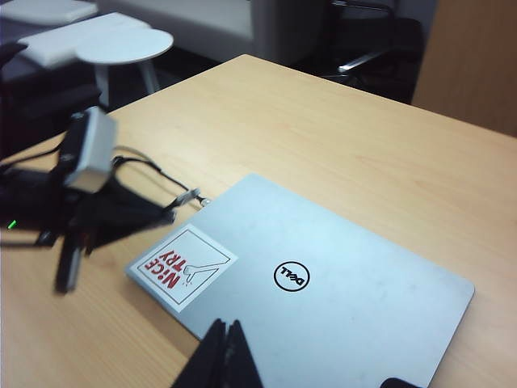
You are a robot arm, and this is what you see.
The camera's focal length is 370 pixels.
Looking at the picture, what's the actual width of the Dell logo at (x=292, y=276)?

4.0 centimeters

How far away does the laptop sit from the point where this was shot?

38.0 centimeters

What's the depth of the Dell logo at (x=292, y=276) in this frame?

41.0 centimeters

